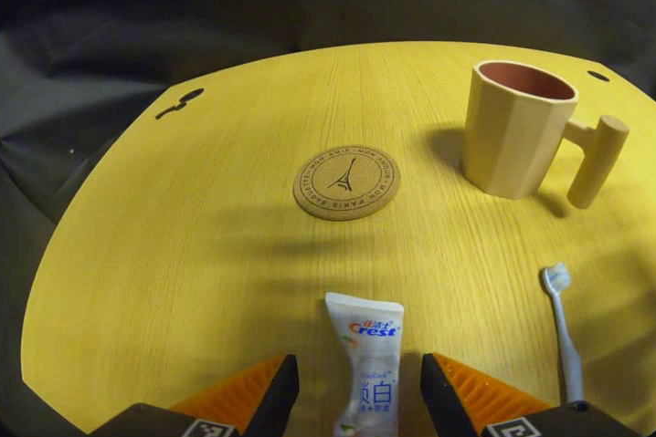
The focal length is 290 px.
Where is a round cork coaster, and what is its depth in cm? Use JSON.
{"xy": [349, 180], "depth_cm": 23.3}
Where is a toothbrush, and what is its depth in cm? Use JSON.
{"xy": [556, 275], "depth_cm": 15.0}
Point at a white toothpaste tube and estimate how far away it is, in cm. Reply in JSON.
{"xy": [365, 321], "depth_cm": 14.3}
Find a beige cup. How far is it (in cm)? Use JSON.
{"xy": [524, 99], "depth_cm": 13.1}
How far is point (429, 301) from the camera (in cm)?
16.7
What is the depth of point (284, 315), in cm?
17.2
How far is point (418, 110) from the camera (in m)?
0.297
